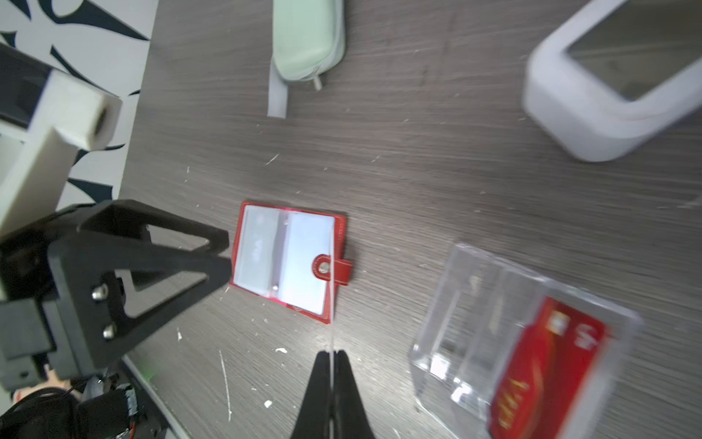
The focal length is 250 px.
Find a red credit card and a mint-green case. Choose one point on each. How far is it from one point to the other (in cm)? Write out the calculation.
Red credit card: pixel (543, 364), depth ~ 13.4 cm
Mint-green case: pixel (308, 37), depth ~ 25.5 cm
Offset in the image plane ~ 28.9 cm
Depth offset = 25.5 - 13.4 = 12.1 cm
Total distance = sqrt(offset in the image plane**2 + depth offset**2) = sqrt(28.9**2 + 12.1**2) = 31.3 cm
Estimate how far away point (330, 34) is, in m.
0.25
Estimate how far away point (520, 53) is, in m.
0.19
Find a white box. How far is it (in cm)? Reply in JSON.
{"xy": [608, 94], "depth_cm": 13.2}
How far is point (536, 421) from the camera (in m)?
0.13
